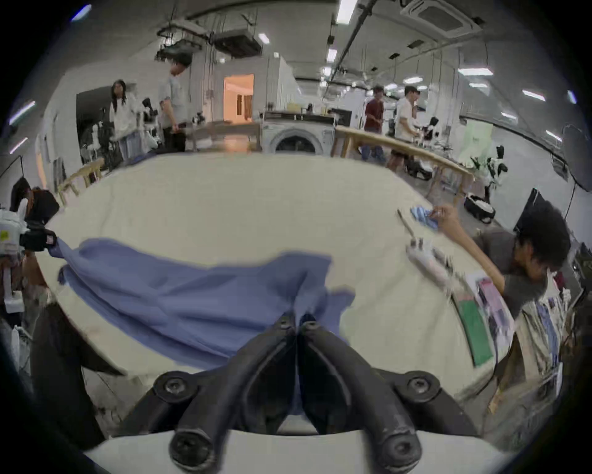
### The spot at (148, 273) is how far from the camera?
19 cm

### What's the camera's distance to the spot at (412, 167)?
319 cm

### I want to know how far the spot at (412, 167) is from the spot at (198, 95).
657 cm

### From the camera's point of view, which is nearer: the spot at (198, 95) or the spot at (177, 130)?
the spot at (177, 130)

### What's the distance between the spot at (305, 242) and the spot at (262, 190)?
27 cm

